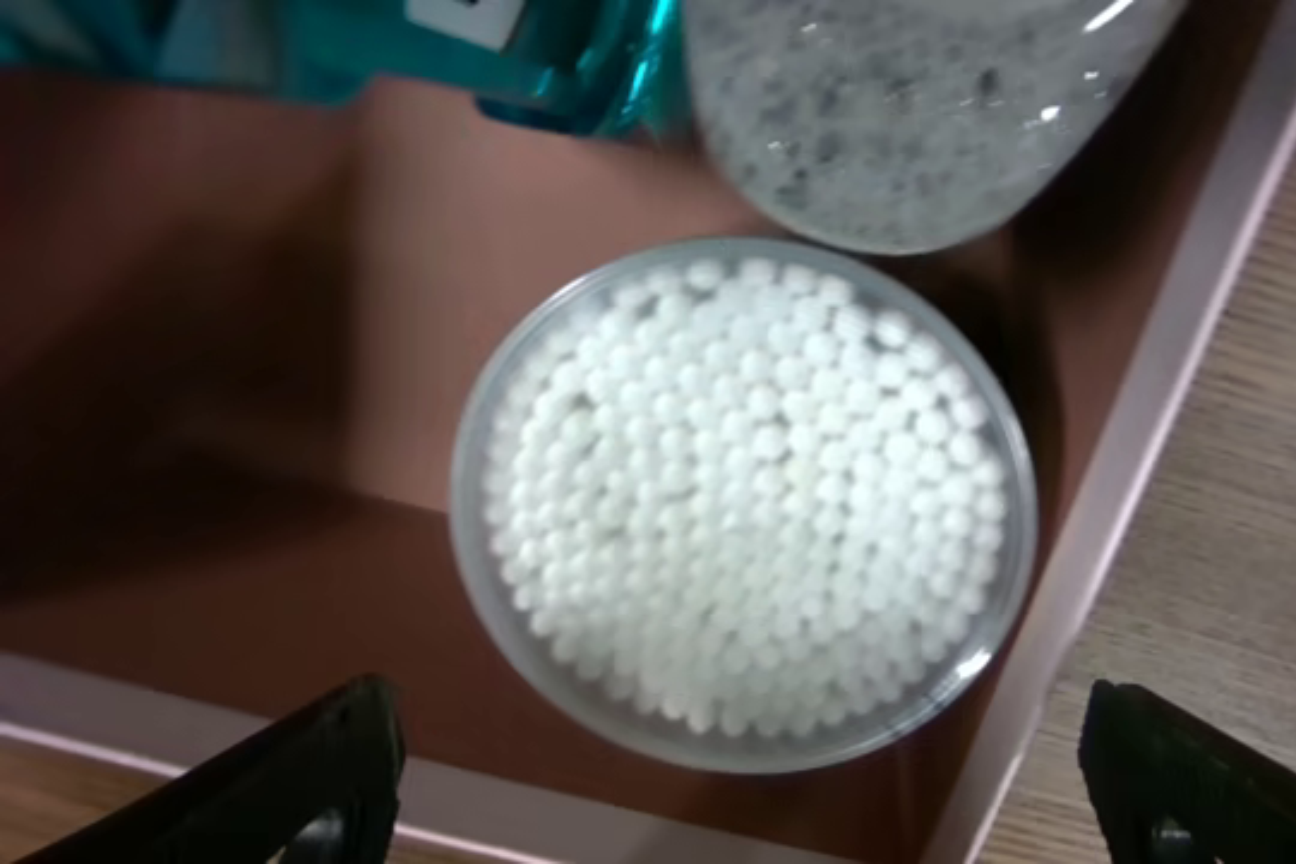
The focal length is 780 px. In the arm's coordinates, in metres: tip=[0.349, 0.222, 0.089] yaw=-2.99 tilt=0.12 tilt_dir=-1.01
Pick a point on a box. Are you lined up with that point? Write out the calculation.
Box: pixel (279, 262)
Spot straight below the gripper: (766, 631)
Offset right in the picture ≈ -0.121 m
Offset up in the picture ≈ 0.044 m
Picture right, in the arm's axes = (cos(yaw), sin(yaw)) = (cos(-2.99), sin(-2.99)) = (-0.989, -0.151)
Picture up, in the arm's axes = (-sin(yaw), cos(yaw)) = (0.151, -0.989)
Move = offset right × picture right + offset up × picture up = -0.121 × (-0.989, -0.151) + 0.044 × (0.151, -0.989) = (0.126, -0.025) m
New position = tip + move = (0.349, 0.222) + (0.126, -0.025) = (0.475, 0.197) m
Distance to move = √(0.126² + (-0.025)²) = 0.128 m
Lined up (within 0.02 m)? 0.128 ≥ 0.02, so no
